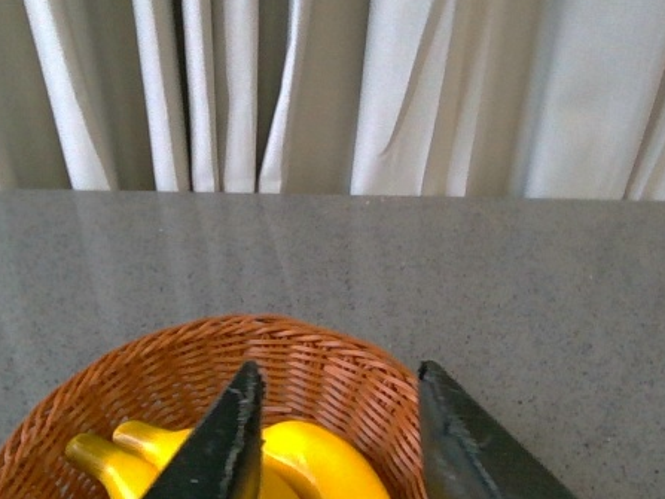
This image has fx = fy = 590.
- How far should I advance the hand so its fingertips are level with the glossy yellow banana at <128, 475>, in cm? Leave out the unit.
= 11.2
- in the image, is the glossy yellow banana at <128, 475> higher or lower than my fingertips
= lower
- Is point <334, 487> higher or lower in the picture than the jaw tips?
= lower
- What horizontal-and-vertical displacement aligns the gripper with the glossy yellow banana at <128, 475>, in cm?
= 8.6 to the left and 16.6 down
